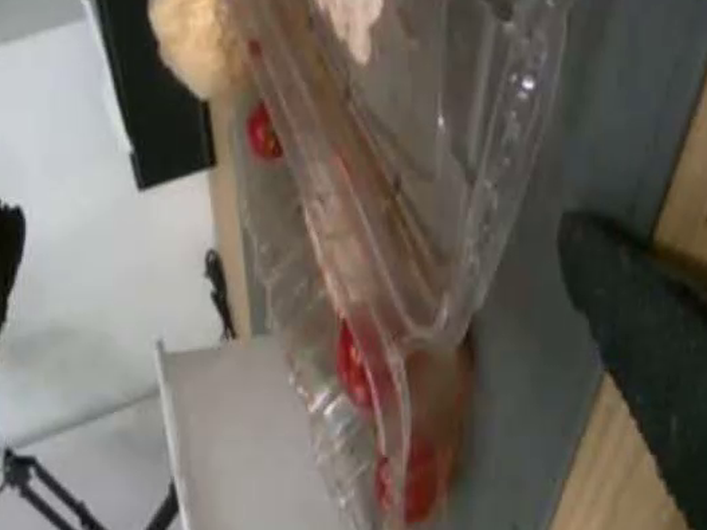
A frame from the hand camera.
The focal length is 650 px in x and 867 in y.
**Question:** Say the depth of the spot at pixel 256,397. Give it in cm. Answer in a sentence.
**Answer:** Looking through the camera, the spot at pixel 256,397 is about 35.8 centimetres away.

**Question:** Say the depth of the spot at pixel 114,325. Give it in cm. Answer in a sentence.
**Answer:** In this image, the depth of the spot at pixel 114,325 is roughly 98.6 centimetres.

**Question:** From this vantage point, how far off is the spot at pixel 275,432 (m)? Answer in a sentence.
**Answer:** The spot at pixel 275,432 is at a depth of 0.346 metres.

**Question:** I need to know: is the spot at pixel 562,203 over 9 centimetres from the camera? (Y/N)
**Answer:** Y

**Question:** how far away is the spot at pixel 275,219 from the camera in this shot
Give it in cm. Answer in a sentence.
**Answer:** In this image, the depth of the spot at pixel 275,219 is roughly 31.5 centimetres.

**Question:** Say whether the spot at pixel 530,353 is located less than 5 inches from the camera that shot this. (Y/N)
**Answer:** N

